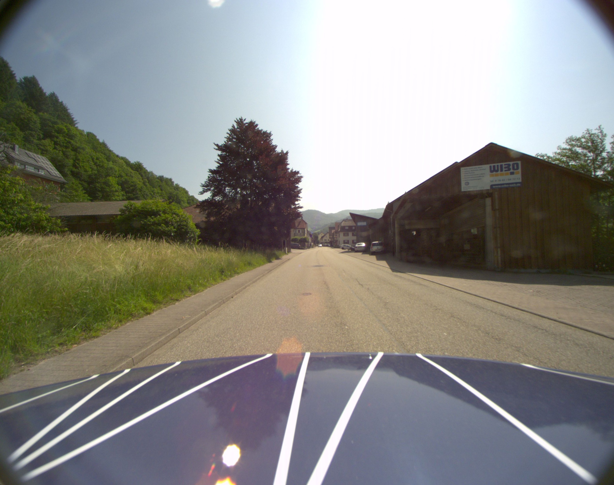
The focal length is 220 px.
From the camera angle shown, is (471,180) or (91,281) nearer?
(91,281)

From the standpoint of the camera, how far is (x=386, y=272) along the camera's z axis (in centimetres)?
1185

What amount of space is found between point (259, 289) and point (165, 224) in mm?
19180

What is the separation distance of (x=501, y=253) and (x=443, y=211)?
7.26m

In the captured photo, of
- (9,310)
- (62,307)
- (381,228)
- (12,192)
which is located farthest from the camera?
(381,228)

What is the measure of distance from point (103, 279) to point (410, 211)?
795 inches

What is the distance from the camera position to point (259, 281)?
32.5ft

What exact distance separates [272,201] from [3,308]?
55.6 feet

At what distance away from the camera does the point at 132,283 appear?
202 inches

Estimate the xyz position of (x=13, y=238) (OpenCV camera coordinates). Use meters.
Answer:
(-12.90, -0.27, 9.42)

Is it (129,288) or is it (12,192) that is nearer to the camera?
(129,288)

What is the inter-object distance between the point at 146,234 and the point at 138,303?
21.7 metres

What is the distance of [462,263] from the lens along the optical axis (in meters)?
20.7

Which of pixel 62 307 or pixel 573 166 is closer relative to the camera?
pixel 62 307

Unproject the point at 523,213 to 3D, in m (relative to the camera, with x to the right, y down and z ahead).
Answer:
(12.59, -1.80, 12.58)

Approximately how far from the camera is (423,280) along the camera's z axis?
9.33m

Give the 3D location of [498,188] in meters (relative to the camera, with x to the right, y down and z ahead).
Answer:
(11.43, -3.37, 12.92)

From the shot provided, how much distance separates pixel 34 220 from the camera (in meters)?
10.0

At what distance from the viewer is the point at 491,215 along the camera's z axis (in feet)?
43.4

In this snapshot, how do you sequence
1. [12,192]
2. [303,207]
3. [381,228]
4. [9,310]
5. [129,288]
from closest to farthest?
1. [9,310]
2. [129,288]
3. [12,192]
4. [303,207]
5. [381,228]

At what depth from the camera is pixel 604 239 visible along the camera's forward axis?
1343 cm

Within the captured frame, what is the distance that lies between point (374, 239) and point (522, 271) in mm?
18619

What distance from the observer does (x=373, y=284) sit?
28.0 ft
